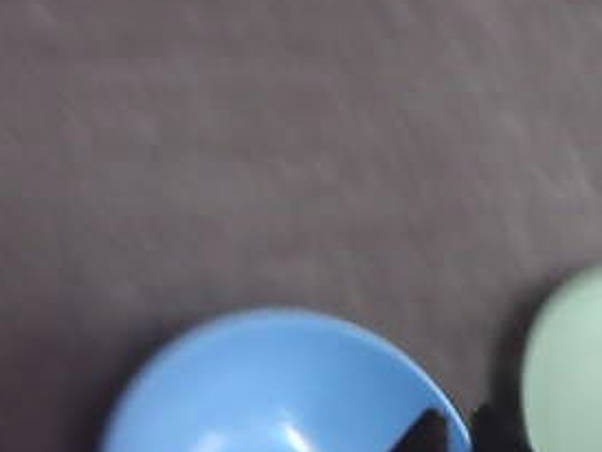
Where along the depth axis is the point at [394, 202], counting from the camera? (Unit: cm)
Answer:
50.9 cm or so.
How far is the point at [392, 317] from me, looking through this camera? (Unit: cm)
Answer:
It's 46.6 cm away.
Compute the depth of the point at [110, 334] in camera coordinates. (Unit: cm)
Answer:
It's about 41.5 cm away.
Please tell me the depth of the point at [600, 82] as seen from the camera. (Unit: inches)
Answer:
Approximately 25.2 in.
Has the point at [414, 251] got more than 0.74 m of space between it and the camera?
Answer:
no
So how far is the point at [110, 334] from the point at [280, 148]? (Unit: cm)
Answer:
That's roughly 13.6 cm.
